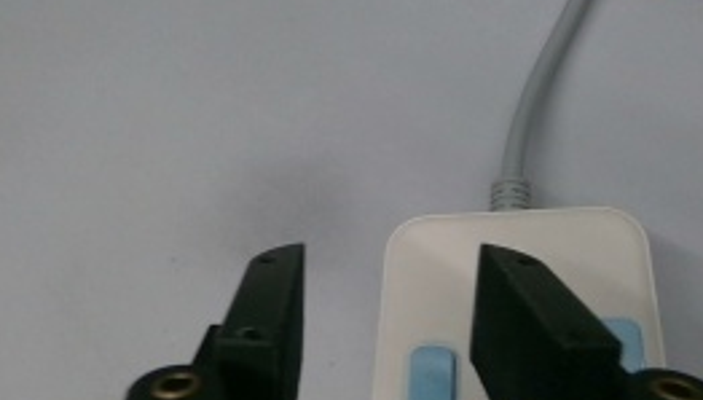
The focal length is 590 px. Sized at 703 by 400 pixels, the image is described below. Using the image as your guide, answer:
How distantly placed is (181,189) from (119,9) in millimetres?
146

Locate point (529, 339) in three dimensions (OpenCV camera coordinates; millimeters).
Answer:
(24, 19, 80)

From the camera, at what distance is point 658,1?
22.6 centimetres

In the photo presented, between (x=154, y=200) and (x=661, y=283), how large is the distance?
0.632ft

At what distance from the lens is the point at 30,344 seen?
0.227 metres

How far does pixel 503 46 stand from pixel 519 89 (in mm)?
23

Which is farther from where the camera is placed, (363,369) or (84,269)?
(84,269)

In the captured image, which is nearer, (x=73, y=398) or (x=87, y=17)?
(x=73, y=398)

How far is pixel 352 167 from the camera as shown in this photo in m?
0.225

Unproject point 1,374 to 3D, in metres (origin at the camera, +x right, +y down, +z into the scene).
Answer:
(-0.141, 0.070, 0.224)

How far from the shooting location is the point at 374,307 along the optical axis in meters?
0.193

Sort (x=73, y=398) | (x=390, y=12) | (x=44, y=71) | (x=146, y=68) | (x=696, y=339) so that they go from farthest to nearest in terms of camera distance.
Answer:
(x=44, y=71)
(x=146, y=68)
(x=390, y=12)
(x=73, y=398)
(x=696, y=339)

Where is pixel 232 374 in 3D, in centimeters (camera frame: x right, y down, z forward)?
(-1.5, 2.2, 7.0)

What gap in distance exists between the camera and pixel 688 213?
0.596 feet

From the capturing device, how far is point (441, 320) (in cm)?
15.6

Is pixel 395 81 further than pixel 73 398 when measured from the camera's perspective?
Yes

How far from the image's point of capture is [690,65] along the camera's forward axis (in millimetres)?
208

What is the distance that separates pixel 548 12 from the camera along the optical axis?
0.239 meters

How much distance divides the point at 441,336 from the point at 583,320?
8.0 cm

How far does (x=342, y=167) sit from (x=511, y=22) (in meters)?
0.090

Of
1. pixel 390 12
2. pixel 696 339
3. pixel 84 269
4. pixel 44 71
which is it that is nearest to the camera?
pixel 696 339

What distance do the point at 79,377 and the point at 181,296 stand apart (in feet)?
0.161

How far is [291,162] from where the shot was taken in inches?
9.30
